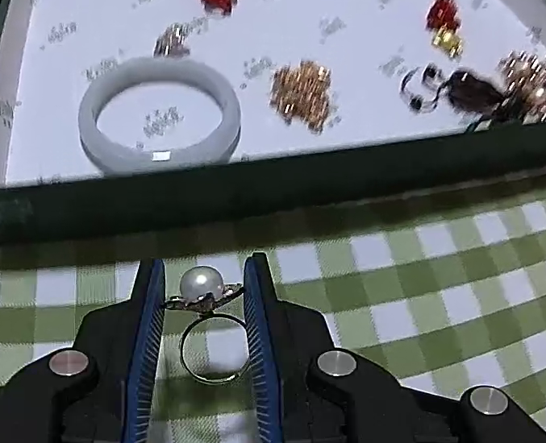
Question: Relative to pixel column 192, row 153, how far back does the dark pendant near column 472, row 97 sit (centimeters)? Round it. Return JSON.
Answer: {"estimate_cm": 4}

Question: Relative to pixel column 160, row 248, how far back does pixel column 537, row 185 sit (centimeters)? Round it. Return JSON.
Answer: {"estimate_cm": 4}

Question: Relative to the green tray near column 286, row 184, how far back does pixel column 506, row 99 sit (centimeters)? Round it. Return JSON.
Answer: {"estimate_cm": 6}

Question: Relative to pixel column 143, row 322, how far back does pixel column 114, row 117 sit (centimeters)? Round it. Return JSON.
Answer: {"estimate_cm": 11}

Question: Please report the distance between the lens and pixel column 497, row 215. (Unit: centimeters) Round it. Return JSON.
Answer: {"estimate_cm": 20}

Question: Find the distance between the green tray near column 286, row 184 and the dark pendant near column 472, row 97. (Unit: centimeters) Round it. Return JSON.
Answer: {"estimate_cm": 12}

